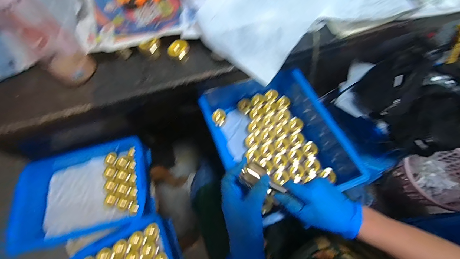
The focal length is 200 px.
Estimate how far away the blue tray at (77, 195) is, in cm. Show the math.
Edge pixels: (10, 213), (147, 176)
True size: about 42.7 cm
Apparent size = sqrt((147 - 10)^2 + (213 - 176)^2) = 142 px
Distance from the camera = focal length * true size / apparent size = 200 * 42.7 / 142 = 60.1 cm
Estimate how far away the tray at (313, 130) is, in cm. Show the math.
Edge pixels: (198, 100), (369, 177)
True size: about 46.8 cm
Apparent size = sqrt((369 - 198)^2 + (177 - 100)^2) = 188 px
Distance from the camera = focal length * true size / apparent size = 200 * 46.8 / 188 = 49.8 cm
